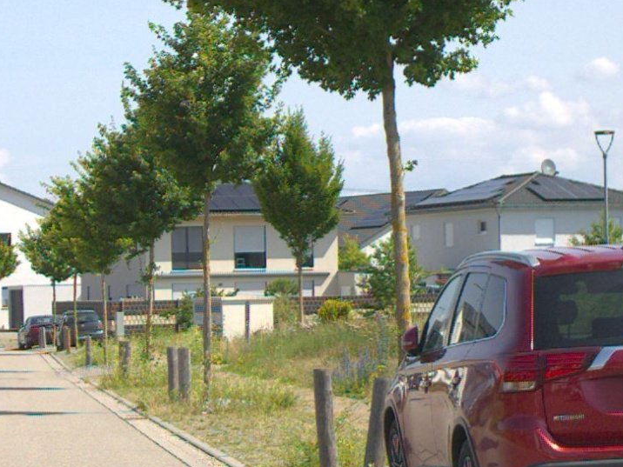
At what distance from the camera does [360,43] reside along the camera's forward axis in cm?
2200

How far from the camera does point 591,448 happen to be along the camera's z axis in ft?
49.0

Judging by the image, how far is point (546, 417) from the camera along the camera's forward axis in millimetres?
14906

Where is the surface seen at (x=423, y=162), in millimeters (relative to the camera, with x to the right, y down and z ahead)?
(819, -521, 21972)

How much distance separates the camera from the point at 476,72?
22.1 metres

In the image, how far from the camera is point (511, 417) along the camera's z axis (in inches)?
594

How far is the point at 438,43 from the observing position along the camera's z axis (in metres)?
21.7

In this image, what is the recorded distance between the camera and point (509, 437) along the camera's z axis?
1517 cm

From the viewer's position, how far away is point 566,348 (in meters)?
15.0

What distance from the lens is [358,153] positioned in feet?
236
